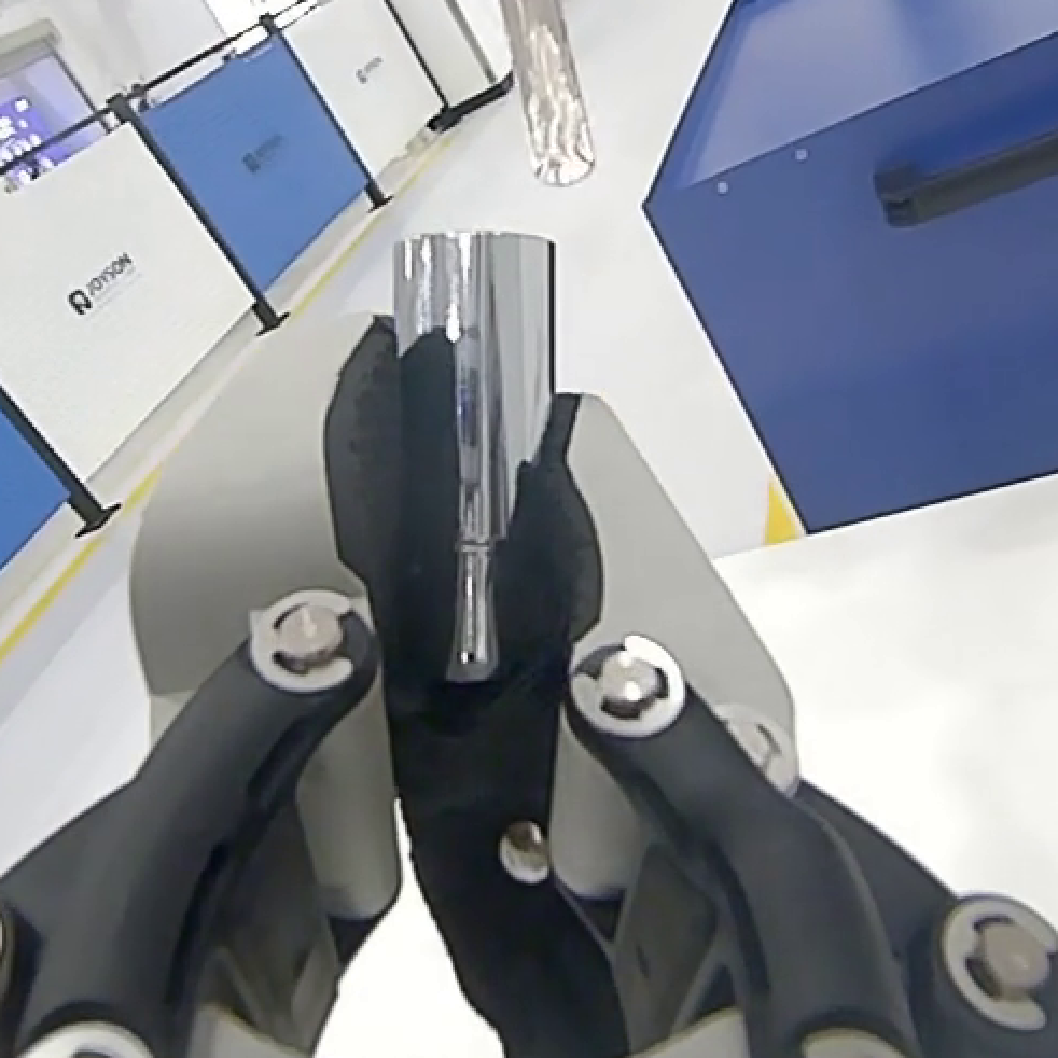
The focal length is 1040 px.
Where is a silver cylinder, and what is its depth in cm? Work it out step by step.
Position in the image: (468, 289)
Edge pixels: (475, 233), (475, 679)
Span in pixels = 679 − 233 = 446 px
Physical span ≈ 5.1 cm
Distance = focal length × physical span / span in pixels = 1040 × 5.1 / 446 = 11.9 cm
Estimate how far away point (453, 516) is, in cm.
11.7
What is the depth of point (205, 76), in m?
4.686
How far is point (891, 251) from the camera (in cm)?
61.0
